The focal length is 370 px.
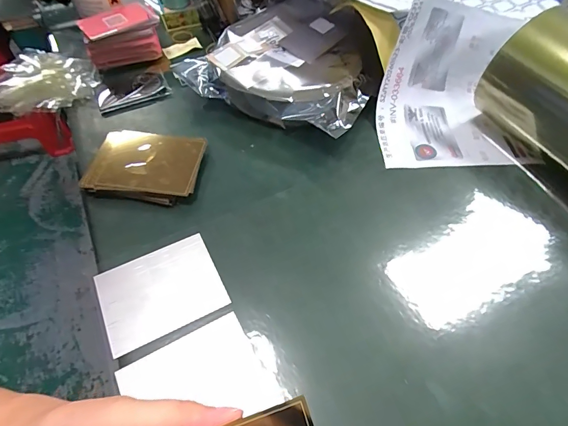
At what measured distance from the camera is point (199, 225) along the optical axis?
1.179 feet

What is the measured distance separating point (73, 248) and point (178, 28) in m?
0.93

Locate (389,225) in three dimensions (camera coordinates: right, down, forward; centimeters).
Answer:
(10.0, 1.2, 34.9)

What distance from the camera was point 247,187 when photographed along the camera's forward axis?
0.39 meters

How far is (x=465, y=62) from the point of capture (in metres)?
0.45

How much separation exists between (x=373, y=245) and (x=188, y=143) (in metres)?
0.23

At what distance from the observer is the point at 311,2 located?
489 millimetres

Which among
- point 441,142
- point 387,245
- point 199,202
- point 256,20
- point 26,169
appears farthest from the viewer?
point 26,169

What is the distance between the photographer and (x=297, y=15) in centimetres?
47.9

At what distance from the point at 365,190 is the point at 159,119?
0.27 m

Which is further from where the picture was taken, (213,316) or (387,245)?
(387,245)

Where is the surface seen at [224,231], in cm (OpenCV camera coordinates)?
(-5.8, 1.8, 35.8)

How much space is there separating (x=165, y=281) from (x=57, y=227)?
3.825 feet

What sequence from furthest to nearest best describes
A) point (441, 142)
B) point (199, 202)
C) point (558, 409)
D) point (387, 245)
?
point (441, 142) > point (199, 202) > point (387, 245) > point (558, 409)

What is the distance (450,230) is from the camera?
1.111 ft

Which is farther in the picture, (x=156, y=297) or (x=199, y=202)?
(x=199, y=202)

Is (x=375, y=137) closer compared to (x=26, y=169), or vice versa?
(x=375, y=137)

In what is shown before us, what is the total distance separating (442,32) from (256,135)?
0.24 meters

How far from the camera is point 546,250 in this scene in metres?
0.32

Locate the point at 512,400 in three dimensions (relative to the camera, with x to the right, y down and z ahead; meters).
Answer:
(0.164, 0.135, 0.263)

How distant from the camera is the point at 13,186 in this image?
1387 mm

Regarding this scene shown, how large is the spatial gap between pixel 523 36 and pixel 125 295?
0.45 meters

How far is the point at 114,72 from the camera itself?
513mm
